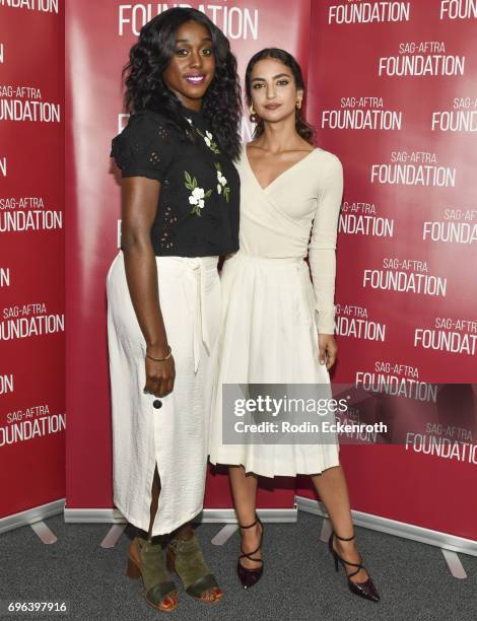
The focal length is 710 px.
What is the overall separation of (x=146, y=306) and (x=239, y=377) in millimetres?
551

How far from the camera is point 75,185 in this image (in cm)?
270

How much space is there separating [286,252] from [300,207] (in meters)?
0.16

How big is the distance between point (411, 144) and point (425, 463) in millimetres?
1259

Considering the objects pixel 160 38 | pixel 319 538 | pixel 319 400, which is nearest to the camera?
pixel 160 38

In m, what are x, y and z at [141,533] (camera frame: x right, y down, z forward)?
(-0.35, 0.80, 2.55)

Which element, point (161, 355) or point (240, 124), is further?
point (240, 124)

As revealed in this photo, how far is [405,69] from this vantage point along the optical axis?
2637 mm

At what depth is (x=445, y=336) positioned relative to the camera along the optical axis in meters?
2.73

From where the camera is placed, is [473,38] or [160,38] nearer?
[160,38]

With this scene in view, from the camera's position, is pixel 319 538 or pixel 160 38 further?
pixel 319 538

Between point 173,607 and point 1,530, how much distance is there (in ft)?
3.01

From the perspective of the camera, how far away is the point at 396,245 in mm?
2766

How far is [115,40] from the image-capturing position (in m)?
2.62

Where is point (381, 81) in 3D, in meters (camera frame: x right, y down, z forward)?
(0.54, -0.87, 2.69)

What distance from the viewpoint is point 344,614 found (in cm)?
240

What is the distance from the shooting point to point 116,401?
2.34m

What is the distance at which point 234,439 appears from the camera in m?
2.54

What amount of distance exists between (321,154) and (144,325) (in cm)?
84

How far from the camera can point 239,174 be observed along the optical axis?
238 centimetres

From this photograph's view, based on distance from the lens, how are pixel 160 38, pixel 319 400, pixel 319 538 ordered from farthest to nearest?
pixel 319 538, pixel 319 400, pixel 160 38

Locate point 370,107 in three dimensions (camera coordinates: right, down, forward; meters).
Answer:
(0.51, -0.78, 2.71)

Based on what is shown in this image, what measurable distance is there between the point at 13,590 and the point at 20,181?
1498 millimetres
